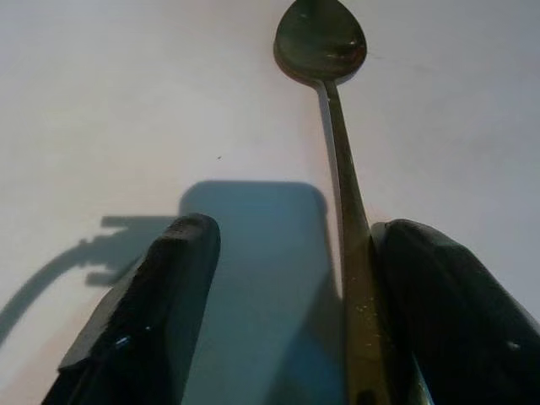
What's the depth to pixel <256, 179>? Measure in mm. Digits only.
124
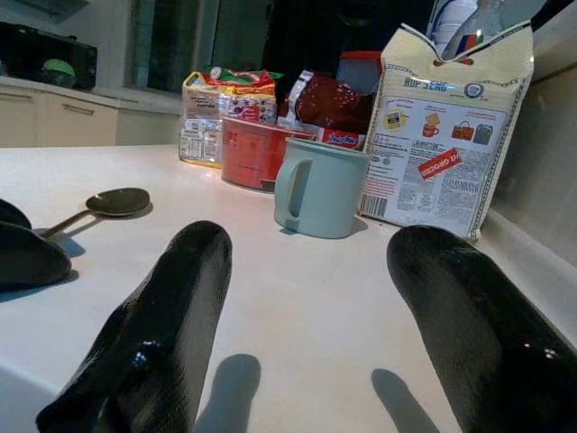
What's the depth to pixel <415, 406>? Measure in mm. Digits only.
141
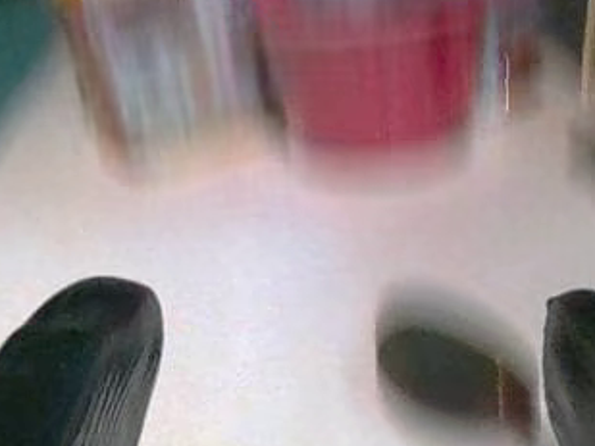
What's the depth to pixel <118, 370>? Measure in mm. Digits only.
82
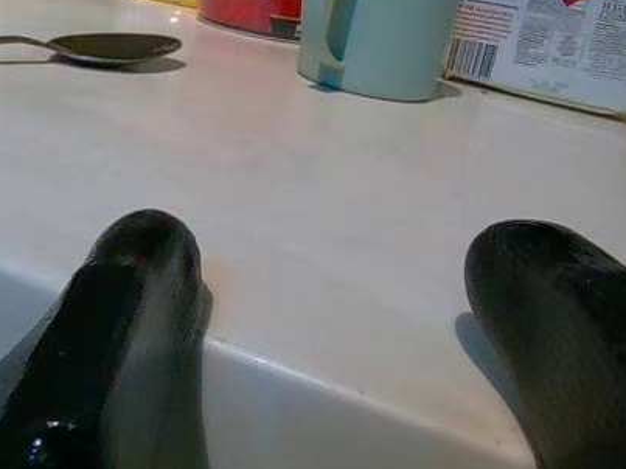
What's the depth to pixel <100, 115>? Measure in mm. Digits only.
198
